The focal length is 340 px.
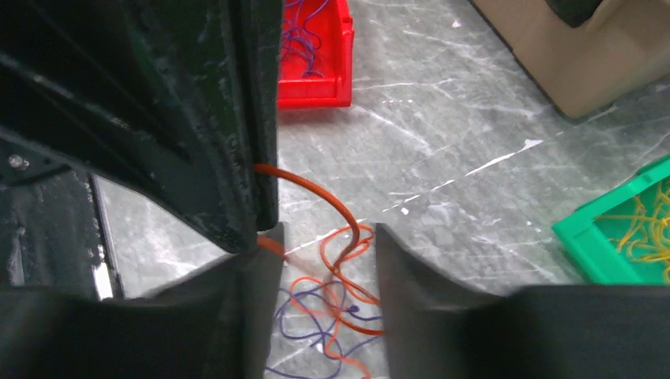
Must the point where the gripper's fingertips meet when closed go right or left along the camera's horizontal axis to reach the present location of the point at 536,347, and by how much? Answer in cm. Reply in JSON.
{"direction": "right", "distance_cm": 2.4}

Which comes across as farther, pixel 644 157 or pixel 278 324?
pixel 644 157

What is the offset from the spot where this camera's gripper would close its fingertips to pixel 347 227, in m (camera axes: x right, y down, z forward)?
(0.011, 0.018, 0.170)

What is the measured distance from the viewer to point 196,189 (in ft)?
0.251

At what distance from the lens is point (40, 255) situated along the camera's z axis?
292 mm

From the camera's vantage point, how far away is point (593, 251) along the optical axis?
283 millimetres

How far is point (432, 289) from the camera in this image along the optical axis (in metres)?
0.078

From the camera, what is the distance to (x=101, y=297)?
0.932ft

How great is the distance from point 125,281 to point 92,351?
30.1cm

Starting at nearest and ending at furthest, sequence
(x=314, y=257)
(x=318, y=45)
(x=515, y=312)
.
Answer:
1. (x=515, y=312)
2. (x=314, y=257)
3. (x=318, y=45)

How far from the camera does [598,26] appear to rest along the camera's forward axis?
0.291 m

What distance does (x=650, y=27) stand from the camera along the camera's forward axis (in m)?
0.262

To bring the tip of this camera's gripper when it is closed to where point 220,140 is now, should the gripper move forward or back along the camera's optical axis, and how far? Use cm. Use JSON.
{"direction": "back", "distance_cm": 8.8}

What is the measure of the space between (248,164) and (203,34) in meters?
0.030

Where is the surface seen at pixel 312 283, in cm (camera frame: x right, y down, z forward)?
(-2.5, 8.3, 29.8)

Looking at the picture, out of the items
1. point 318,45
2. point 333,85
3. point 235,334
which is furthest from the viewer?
point 318,45

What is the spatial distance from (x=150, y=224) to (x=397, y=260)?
0.932ft

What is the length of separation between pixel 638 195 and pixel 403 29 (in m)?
0.303

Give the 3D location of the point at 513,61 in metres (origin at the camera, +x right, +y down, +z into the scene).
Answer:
(0.206, -0.152, 0.407)

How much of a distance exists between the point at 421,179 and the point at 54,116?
306 mm

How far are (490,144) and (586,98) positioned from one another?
0.326ft

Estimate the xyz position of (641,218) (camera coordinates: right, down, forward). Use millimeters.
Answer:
(283, 29, 319)

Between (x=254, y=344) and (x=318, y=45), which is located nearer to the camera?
(x=254, y=344)

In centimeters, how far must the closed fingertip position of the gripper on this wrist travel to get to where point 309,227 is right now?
17.0

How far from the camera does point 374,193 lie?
0.333m

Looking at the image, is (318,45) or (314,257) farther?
(318,45)

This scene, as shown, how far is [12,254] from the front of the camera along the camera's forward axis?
0.290 metres
